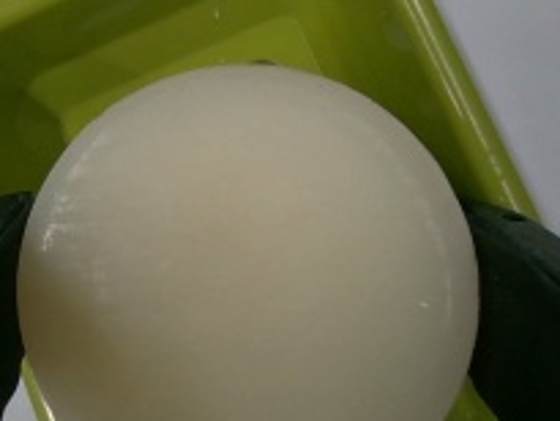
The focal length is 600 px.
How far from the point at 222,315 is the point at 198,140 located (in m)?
0.023

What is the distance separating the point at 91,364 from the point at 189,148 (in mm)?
31

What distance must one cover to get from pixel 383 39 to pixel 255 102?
0.044 m

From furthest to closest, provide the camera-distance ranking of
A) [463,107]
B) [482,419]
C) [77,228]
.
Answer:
1. [482,419]
2. [463,107]
3. [77,228]

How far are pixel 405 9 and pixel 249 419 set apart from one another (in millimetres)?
71

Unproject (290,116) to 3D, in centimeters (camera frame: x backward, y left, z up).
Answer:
(-7.8, -0.1, 1.2)

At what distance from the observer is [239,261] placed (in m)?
0.077

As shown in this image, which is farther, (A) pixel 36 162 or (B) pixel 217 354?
(A) pixel 36 162

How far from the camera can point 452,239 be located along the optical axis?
0.271ft

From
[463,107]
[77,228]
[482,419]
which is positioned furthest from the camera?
[482,419]

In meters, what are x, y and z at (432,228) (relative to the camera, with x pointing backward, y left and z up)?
(-0.081, -0.019, -0.002)

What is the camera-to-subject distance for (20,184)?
11.3cm

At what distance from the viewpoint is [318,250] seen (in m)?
0.078

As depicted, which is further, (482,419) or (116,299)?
(482,419)

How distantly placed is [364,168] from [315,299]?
1.8cm

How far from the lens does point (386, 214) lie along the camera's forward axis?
0.079 meters

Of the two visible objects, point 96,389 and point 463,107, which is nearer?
point 96,389

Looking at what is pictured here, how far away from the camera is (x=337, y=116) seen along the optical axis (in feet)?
0.260

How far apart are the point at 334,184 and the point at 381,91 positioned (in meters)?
0.049

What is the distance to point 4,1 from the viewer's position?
10.2cm

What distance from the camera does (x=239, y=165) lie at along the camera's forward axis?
77 millimetres

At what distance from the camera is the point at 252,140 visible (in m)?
0.077

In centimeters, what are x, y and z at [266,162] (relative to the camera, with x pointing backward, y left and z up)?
(-7.7, 0.2, 0.6)
